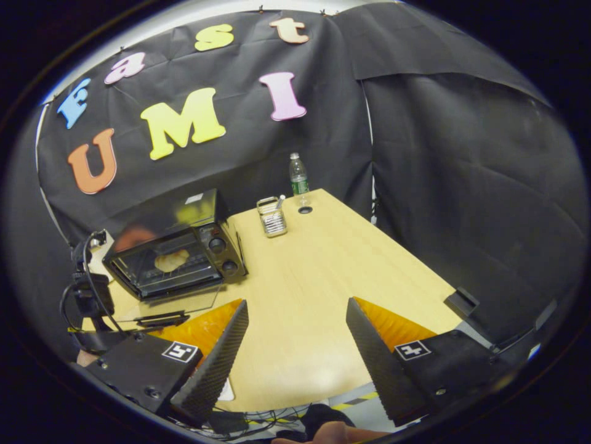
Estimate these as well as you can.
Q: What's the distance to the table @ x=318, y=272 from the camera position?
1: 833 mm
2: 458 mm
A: 2: 458 mm
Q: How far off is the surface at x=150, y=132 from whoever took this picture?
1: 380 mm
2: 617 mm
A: 2: 617 mm
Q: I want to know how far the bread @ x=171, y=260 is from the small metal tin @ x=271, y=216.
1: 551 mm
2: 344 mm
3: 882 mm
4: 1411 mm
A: 2: 344 mm
